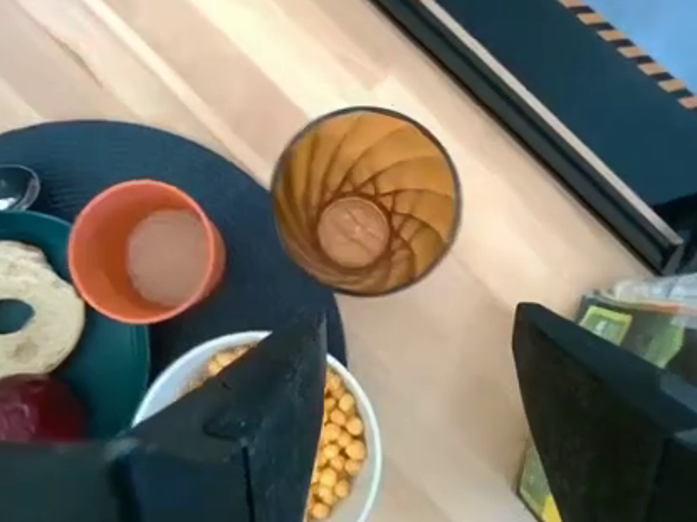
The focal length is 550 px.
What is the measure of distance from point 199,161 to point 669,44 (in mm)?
1373

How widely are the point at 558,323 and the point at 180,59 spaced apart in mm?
397

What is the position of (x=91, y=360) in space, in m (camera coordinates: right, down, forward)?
(-0.180, 0.069, 0.387)

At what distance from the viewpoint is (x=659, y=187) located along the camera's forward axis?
4.151ft

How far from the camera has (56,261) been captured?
389 millimetres

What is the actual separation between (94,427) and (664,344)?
1.232ft

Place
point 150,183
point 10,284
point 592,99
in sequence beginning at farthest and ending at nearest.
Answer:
point 592,99, point 10,284, point 150,183

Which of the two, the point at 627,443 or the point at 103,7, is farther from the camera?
the point at 103,7

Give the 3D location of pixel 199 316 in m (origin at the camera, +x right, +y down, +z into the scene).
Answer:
(-0.109, 0.040, 0.401)

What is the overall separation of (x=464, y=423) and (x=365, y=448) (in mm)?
91

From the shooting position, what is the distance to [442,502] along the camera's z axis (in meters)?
0.405

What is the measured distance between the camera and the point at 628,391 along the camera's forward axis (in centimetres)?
6.9

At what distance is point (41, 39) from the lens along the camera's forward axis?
0.412 meters

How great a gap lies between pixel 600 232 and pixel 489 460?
194 millimetres

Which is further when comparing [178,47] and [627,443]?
[178,47]

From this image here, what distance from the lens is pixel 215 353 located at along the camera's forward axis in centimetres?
35.8

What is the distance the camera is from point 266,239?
40.7 centimetres

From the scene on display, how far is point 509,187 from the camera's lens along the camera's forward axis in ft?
1.369

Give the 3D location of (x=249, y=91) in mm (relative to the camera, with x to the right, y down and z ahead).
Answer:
(-76, -130, 415)

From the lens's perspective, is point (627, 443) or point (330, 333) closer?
point (627, 443)

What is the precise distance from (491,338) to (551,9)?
1.161 metres

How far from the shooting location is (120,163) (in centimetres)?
40.5

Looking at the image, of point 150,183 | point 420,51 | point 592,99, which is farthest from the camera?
point 592,99
